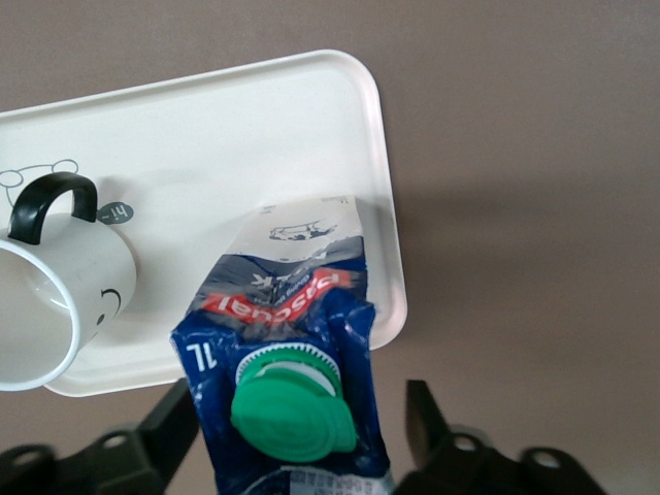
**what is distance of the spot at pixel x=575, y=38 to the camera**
0.263 m

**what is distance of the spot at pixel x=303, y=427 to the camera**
0.108 m

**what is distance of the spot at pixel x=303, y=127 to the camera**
0.277 m

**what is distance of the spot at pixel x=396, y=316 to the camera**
0.313 m

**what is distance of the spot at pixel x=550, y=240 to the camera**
0.303 m

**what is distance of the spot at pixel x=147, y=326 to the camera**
0.319 m

